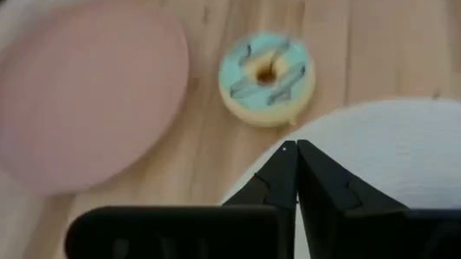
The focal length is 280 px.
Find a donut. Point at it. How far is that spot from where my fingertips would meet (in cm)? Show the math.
Where the fingertips would meet: at (298, 154), depth ≈ 11.0 cm
Donut: at (267, 69), depth ≈ 23.3 cm
Ahead = object depth - fingertip depth = 23.3 - 11.0 = 12.3 cm
Right of the fingertips ≈ -1.4 cm
Down from the fingertips ≈ -4.9 cm
Straight-line distance = √(ahead² + right² + down²) = √(12.3² + (-1.4)² + (-4.9)²) = 13.3 cm
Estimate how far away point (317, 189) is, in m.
0.075
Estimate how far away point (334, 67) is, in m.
0.255
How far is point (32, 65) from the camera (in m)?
0.271
